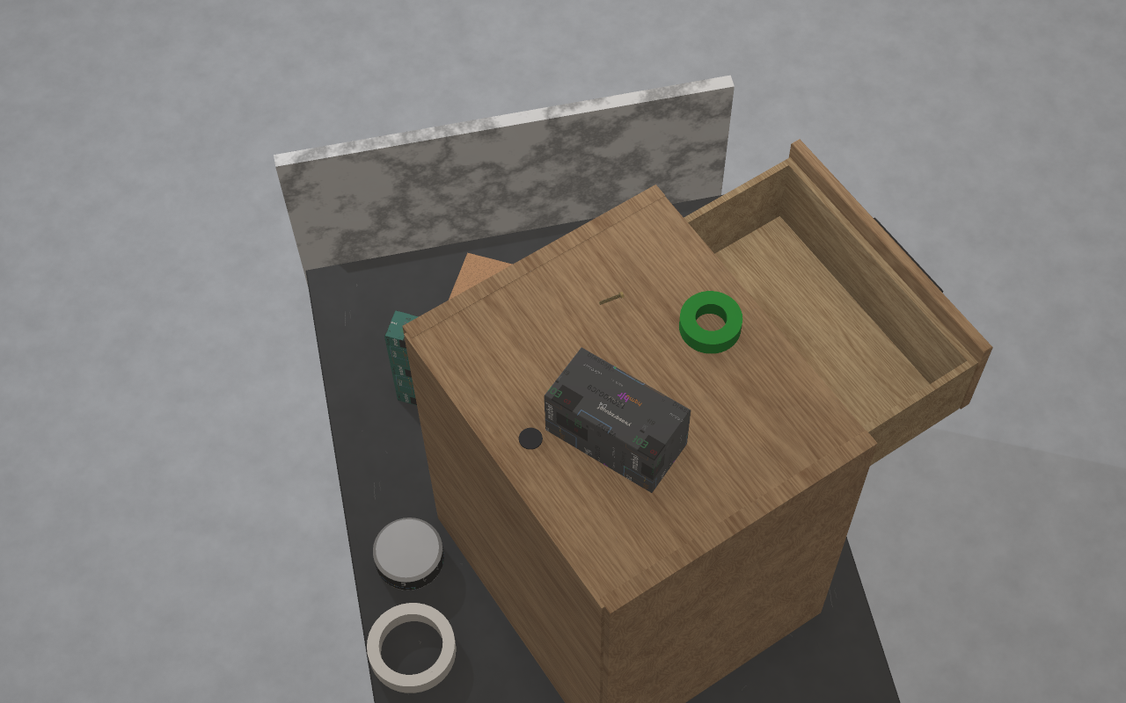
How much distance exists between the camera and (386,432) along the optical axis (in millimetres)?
2145

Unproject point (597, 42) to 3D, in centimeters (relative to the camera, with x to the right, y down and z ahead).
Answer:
(7.1, -63.2, 340.2)

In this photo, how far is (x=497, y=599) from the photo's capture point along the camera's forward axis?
6.587 feet

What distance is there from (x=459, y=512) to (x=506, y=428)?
32.2 cm

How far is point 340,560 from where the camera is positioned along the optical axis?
2835 millimetres

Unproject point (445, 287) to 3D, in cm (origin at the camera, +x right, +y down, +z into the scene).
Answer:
(-15.9, -8.6, 225.5)

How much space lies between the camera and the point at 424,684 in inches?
76.95

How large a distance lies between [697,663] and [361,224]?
2.774ft

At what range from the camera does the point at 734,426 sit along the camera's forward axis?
1.635 meters

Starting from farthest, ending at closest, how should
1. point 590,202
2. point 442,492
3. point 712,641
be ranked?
point 590,202 > point 442,492 > point 712,641

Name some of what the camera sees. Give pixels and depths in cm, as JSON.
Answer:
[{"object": "box", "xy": [617, 419], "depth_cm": 155.9}]

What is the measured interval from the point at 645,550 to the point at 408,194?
2.946 ft

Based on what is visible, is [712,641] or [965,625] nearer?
[712,641]

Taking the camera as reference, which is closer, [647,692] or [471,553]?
[647,692]

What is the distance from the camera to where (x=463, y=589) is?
2.035 metres

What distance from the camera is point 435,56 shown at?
3.388 meters

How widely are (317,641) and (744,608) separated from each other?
1.157 meters

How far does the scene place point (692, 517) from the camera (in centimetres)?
158.7
